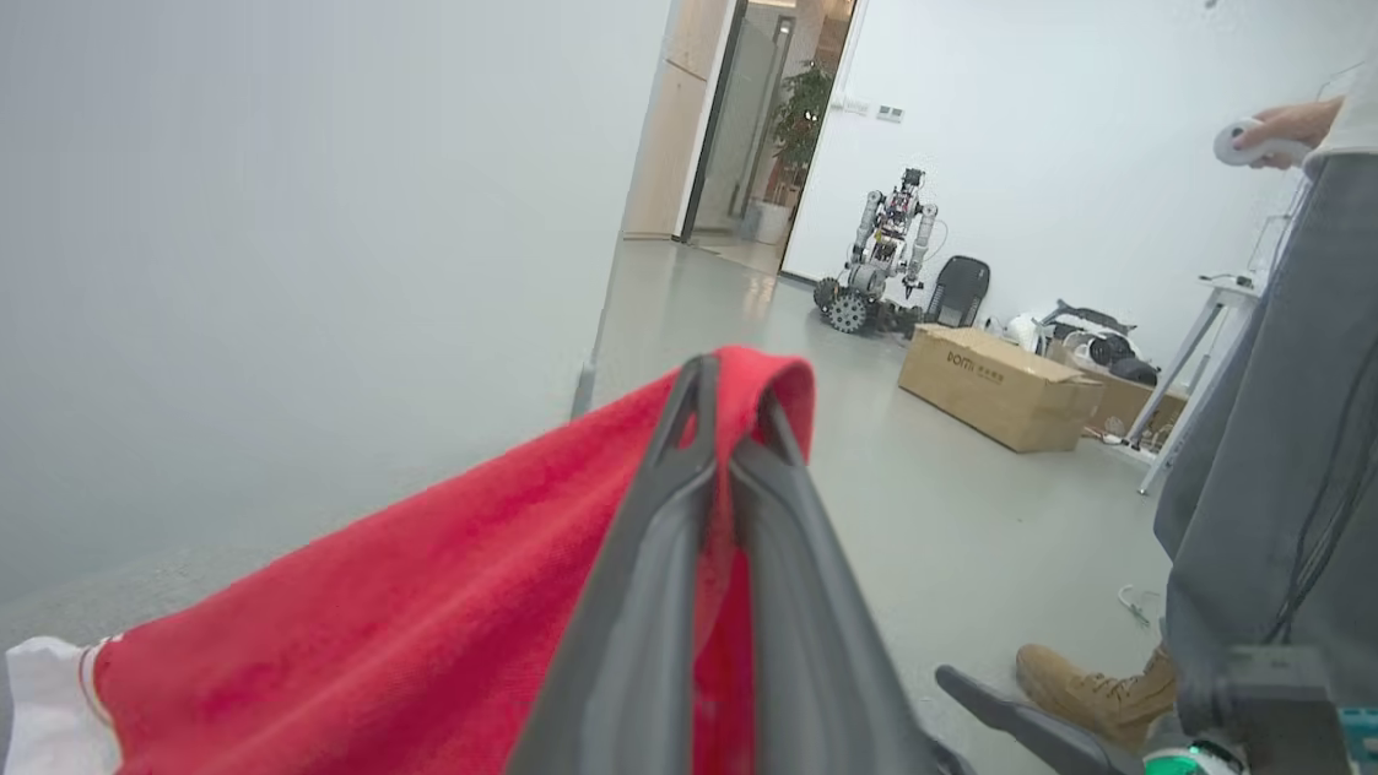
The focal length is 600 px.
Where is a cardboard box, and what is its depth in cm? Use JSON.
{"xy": [1026, 399], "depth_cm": 194.1}
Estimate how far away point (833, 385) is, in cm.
221.8
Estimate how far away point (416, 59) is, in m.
0.695
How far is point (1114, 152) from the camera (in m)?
2.817
